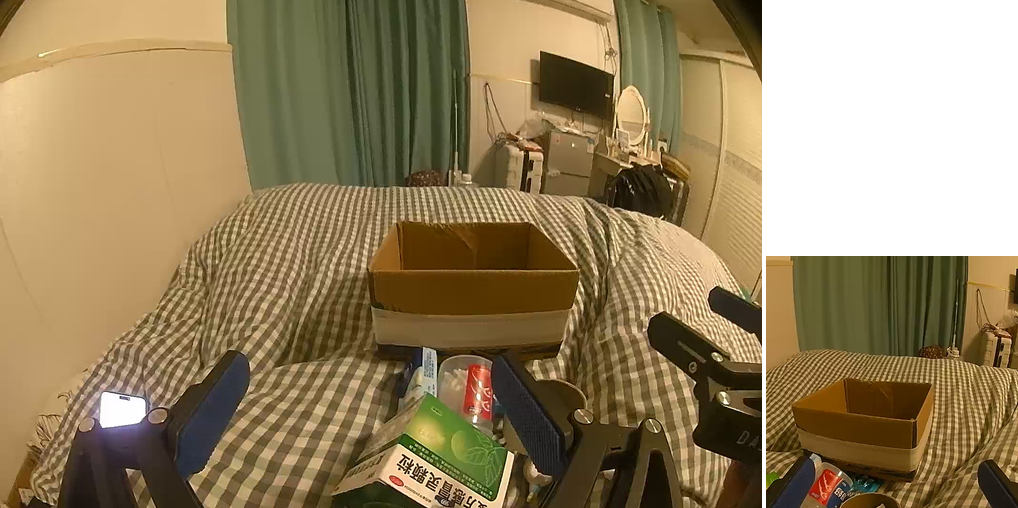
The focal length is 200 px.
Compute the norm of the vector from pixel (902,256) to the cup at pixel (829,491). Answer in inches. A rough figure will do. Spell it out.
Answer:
Ninety-eight inches
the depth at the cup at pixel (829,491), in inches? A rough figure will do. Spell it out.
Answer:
Nine inches
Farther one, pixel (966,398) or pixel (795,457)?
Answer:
Pixel (966,398)
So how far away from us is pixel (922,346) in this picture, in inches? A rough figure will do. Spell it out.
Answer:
Ninety-eight inches
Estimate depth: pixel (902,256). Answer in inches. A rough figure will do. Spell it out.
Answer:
Eighty inches
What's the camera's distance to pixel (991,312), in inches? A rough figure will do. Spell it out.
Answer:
Seventy-seven inches
